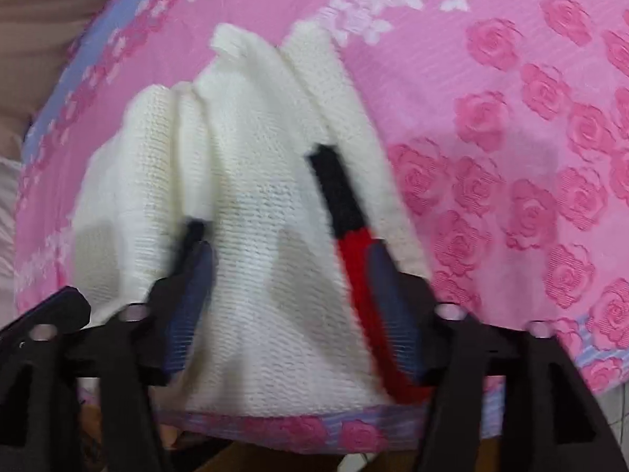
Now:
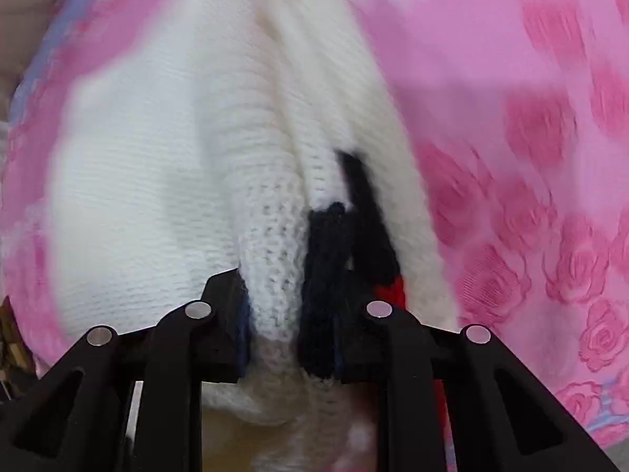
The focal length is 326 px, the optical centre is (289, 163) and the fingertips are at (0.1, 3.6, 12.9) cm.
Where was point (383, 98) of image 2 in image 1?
[357, 110]
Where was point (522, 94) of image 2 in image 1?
[468, 97]
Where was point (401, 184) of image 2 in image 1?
[376, 168]
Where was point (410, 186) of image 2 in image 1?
[382, 172]
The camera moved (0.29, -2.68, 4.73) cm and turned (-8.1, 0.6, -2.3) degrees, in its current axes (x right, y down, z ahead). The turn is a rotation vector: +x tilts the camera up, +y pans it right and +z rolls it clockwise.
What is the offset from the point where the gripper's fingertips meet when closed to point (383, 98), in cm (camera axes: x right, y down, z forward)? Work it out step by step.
Same point in image 1: (357, 110)
Lens distortion: small
Without the rotation = (357, 110) rotated by (8.1, -0.6, 2.3) degrees = (359, 64)
Shift in y = 64 − 98 = -34 px
Pixels from centre = 64 − 163 = -99 px
Depth = (focal length × move down − pixels from centre × move ahead) ÷ shift = (326 × (-2.68) − (-99) × 4.73) ÷ (-34) = (-873.68 − (-468.27)) ÷ (-34) = -405.41 ÷ (-34) = 11.9 cm
Right of the camera ≈ 3.6 cm
Down from the camera ≈ -2.5 cm
Offset = (right, down, depth) − fingertips = (3.6, -2.5, 11.9) − (0.1, 3.6, 12.9) = (3.5, -6.1, -1.0) cm
If I closed now, would that point be between the fingertips? no
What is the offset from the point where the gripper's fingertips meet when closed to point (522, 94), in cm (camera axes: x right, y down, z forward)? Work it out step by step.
Same point in image 1: (468, 97)
Lens distortion: too large to triangulate
Depth ≈ 11.0 cm
Right of the camera ≈ 9.9 cm
Down from the camera ≈ -2.9 cm
Offset = (right, down, depth) − fingertips = (9.9, -2.9, 11.0) − (0.1, 3.6, 12.9) = (9.8, -6.5, -1.9) cm
If I closed now, would that point be between the fingertips? no
